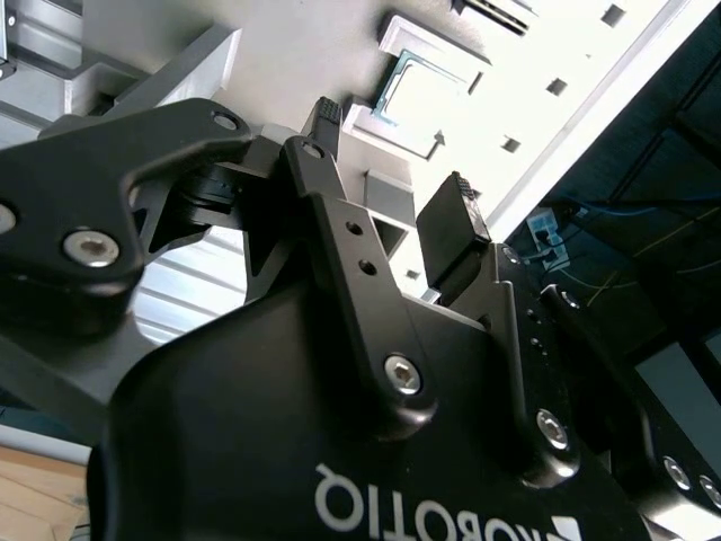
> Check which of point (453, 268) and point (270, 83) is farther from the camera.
Point (270, 83).
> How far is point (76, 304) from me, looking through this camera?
6.2 cm.
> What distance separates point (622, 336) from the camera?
155.0 cm.
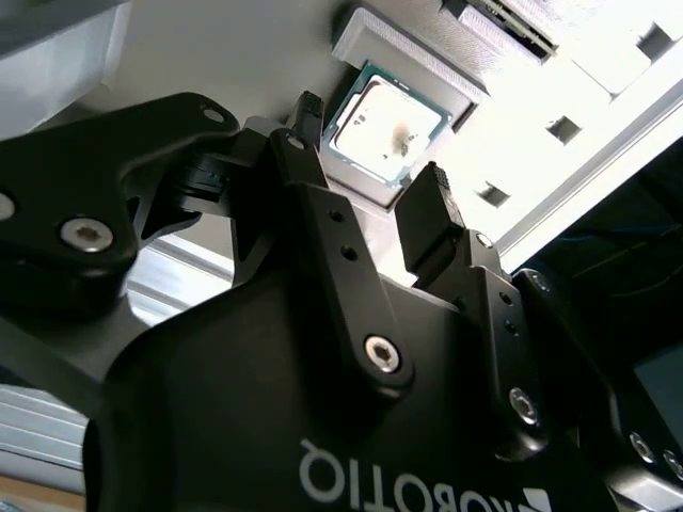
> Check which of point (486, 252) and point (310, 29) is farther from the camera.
Point (310, 29).
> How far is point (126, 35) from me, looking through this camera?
15.1 cm.
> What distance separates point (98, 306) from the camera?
6.6 cm.
